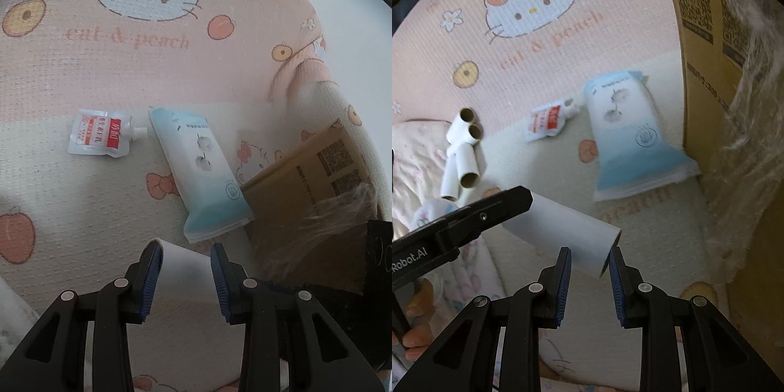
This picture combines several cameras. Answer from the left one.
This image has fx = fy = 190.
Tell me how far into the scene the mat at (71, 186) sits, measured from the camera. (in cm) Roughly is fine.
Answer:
I'd estimate 17 centimetres.
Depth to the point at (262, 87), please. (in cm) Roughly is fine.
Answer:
Its depth is about 39 centimetres.
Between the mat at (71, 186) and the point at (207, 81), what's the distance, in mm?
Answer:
I get 306 millimetres.
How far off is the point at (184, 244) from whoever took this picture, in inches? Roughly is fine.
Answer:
Its depth is about 9 inches.
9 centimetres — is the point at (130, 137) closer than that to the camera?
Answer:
No.
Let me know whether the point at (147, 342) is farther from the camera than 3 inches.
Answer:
Yes.
